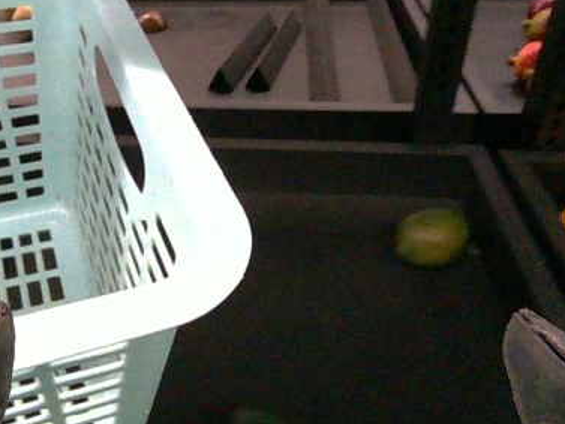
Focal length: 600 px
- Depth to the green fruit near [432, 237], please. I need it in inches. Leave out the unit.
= 28.6
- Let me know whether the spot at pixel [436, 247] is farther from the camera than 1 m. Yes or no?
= no
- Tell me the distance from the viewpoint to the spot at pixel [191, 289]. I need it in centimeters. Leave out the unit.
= 18.0
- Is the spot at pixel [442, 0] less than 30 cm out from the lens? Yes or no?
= no
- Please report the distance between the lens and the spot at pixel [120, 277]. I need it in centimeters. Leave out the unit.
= 33.1
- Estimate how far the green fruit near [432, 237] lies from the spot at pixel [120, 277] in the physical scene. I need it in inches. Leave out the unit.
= 18.7
